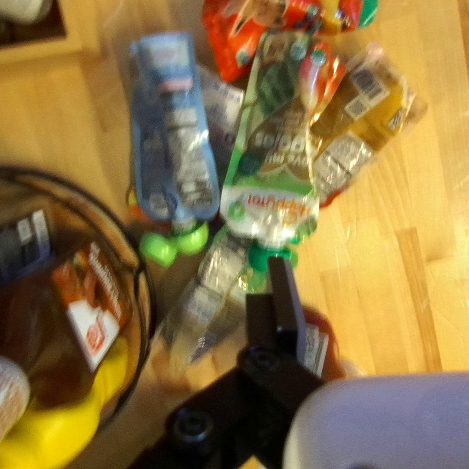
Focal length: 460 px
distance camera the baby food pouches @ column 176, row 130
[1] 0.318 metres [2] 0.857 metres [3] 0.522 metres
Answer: [1] 0.318 metres
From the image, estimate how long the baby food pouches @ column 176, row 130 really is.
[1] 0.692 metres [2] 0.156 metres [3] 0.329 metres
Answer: [2] 0.156 metres
